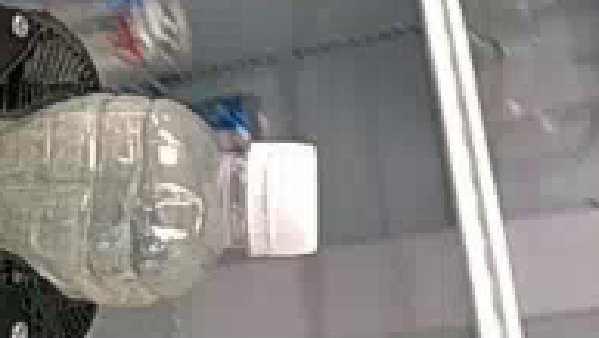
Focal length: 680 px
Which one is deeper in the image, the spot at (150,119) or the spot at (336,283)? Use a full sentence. Between the spot at (336,283) and the spot at (150,119), the more distant from the lens is the spot at (336,283).
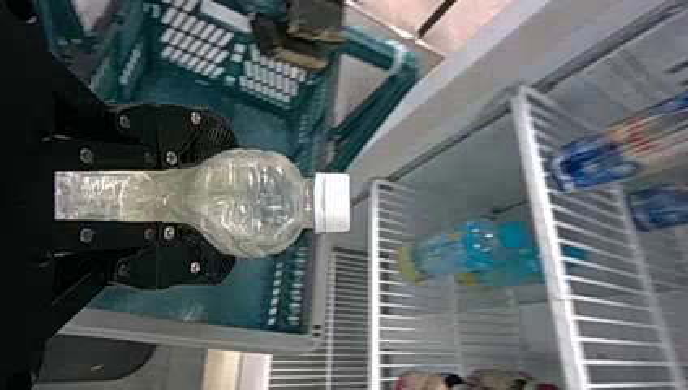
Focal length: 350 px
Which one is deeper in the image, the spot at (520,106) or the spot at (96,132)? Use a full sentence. Between the spot at (96,132) and the spot at (520,106), the more distant from the lens is the spot at (520,106).
